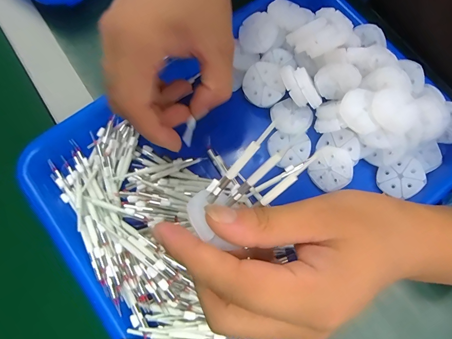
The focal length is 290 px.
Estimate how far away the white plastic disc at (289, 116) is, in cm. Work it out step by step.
Edge pixels: (270, 116), (313, 116)
Actual size ≈ 3.9 cm
Size in pixels = 313 - 270 = 43 px
Depth = focal length × actual size / size in pixels = 290 × 3.9 / 43 = 26.3 cm
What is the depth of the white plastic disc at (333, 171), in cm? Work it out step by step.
Edge pixels: (307, 168), (353, 168)
Actual size ≈ 4.0 cm
Size in pixels = 353 - 307 = 46 px
Depth = focal length × actual size / size in pixels = 290 × 4.0 / 46 = 25.2 cm
